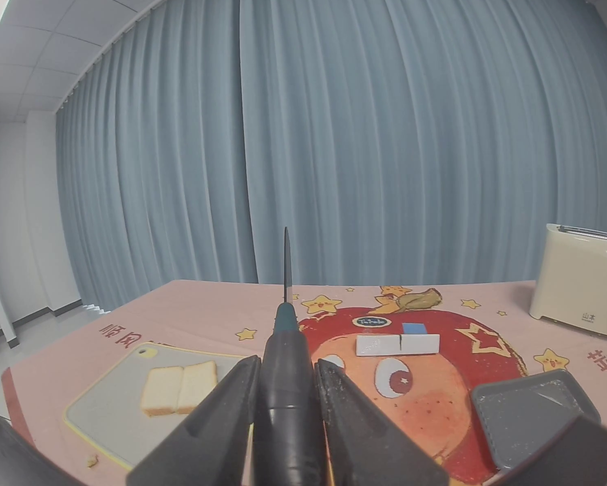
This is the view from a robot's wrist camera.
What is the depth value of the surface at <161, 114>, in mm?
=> 1083 millimeters
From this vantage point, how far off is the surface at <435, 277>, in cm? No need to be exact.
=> 92 centimeters
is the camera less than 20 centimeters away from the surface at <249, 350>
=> Nope
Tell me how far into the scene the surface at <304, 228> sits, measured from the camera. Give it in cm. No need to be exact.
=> 103 centimeters
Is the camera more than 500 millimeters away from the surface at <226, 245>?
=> Yep
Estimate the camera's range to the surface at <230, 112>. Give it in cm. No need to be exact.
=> 96 centimeters
